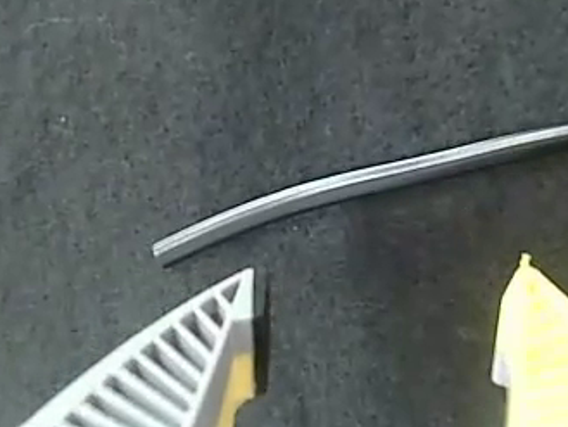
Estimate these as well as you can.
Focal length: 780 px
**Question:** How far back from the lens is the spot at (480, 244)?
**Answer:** about 16.9 centimetres

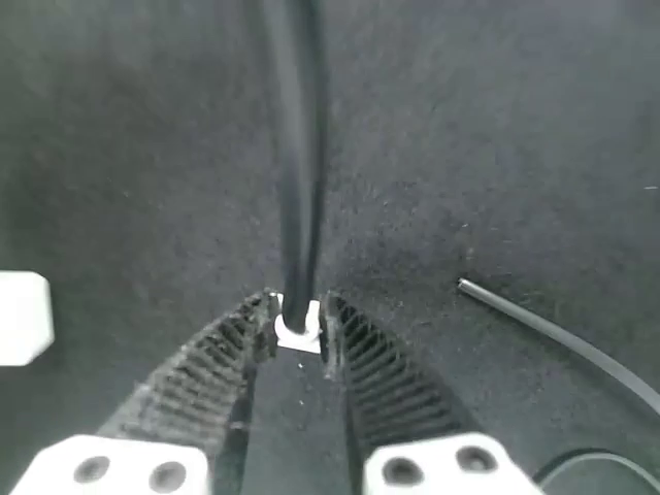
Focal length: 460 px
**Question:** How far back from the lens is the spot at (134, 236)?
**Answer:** about 17.0 centimetres

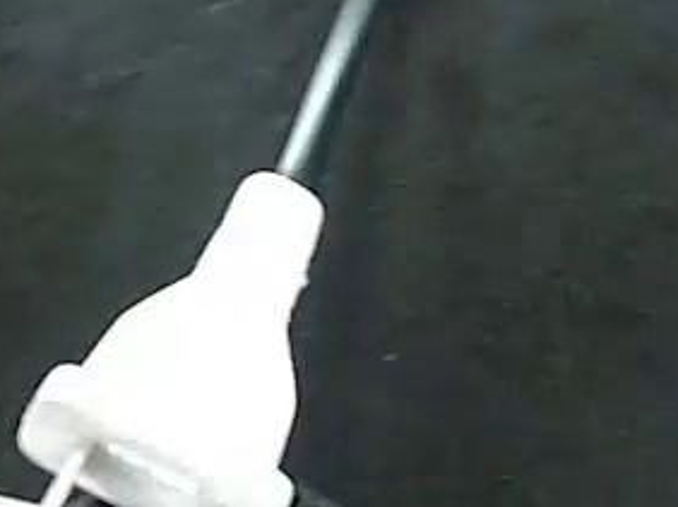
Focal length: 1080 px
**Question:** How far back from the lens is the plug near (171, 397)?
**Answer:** about 10.7 centimetres

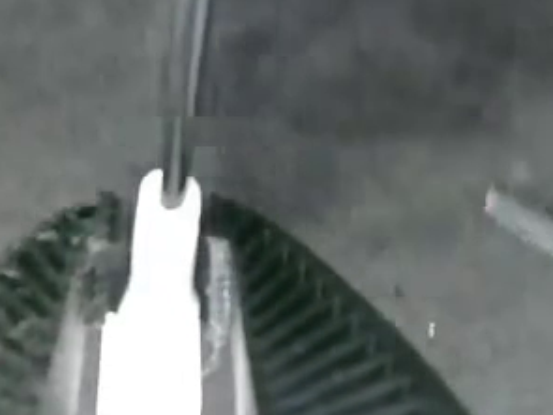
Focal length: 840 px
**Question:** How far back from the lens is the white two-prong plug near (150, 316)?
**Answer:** about 12.7 centimetres

